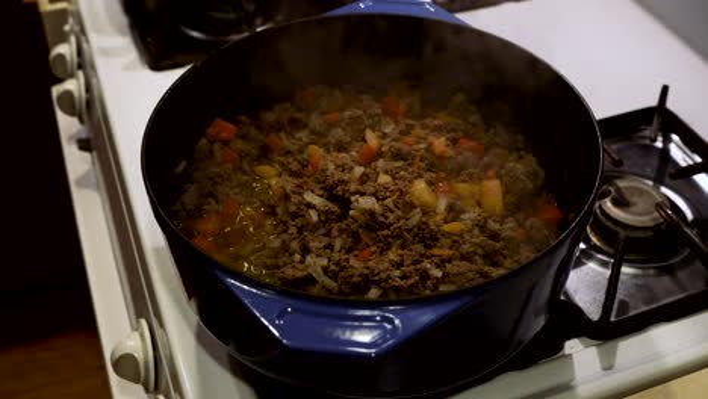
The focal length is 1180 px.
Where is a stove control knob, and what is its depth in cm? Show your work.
Location: (135, 357)
Endpoints: (136, 383), (138, 319)
Apparent span = sqrt((138 - 136)^2 + (383 - 319)^2) = 64 px
Physical span: about 4.3 cm
Distance from the camera = focal length * physical span / apparent span = 1180 * 4.3 / 64 = 79.3 cm
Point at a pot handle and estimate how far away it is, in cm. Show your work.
Location: (339, 321)
Endpoints: (218, 275), (469, 303)
Apparent span = sqrt((469 - 218)^2 + (303 - 275)^2) = 253 px
Physical span: about 13.1 cm
Distance from the camera = focal length * physical span / apparent span = 1180 * 13.1 / 253 = 61.1 cm
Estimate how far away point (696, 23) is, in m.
0.95
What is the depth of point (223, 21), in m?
0.97
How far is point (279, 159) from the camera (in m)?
0.80
